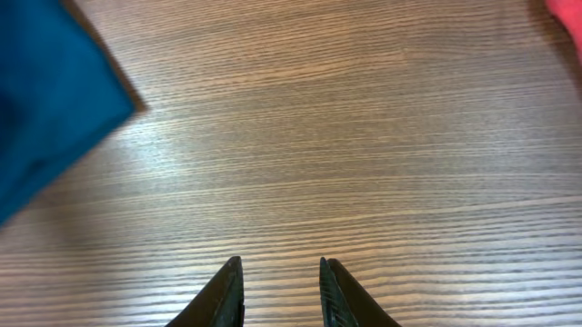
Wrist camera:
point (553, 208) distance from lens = 23.3 centimeters.
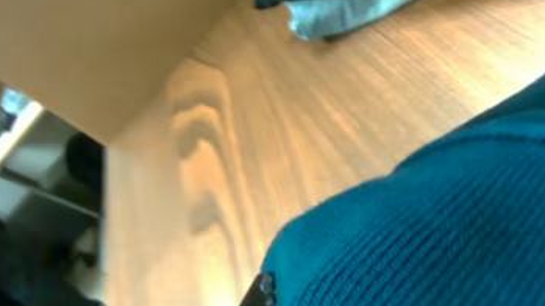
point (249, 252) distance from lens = 43.4 centimeters.
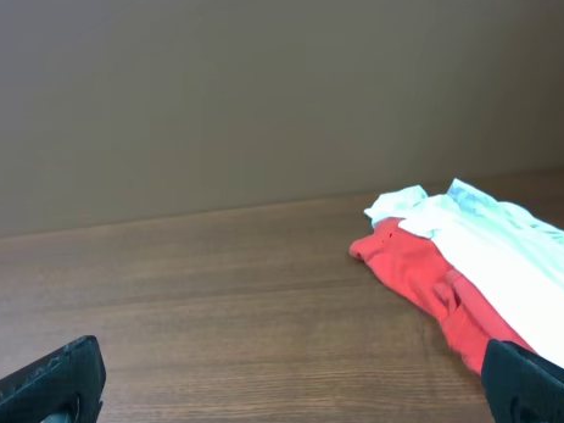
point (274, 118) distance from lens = 57.2 centimeters.
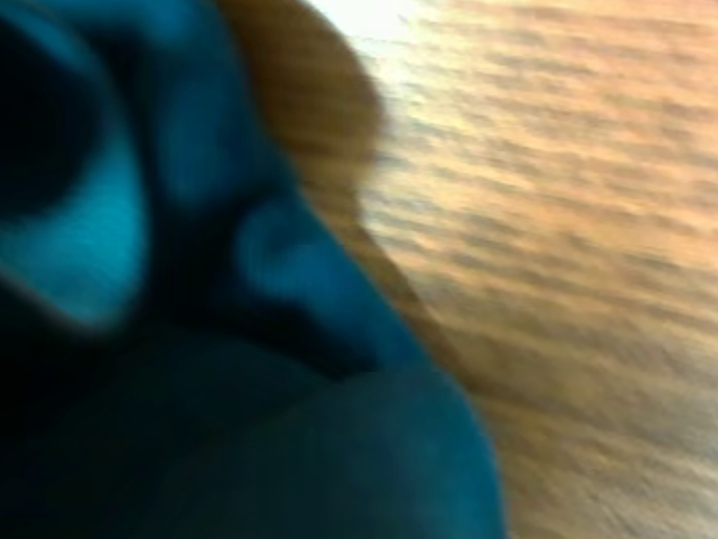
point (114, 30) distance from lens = 10.2 centimeters.
